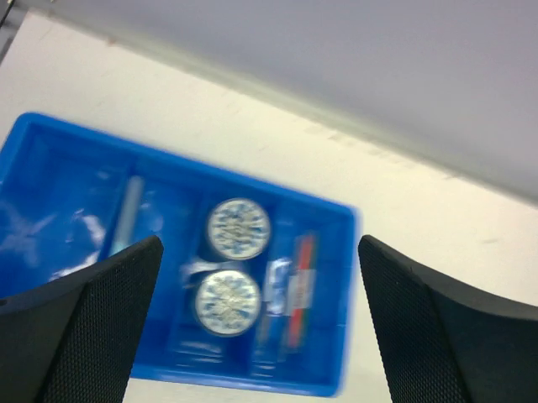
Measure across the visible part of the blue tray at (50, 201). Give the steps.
Real size ≈ 19.4 cm
Opposite edges: (138, 378), (202, 162)
Size in the image = √((202 − 138)² + (378 − 162)²) = 225 px
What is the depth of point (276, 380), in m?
0.302
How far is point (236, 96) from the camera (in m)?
0.438
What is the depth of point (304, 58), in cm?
43.1
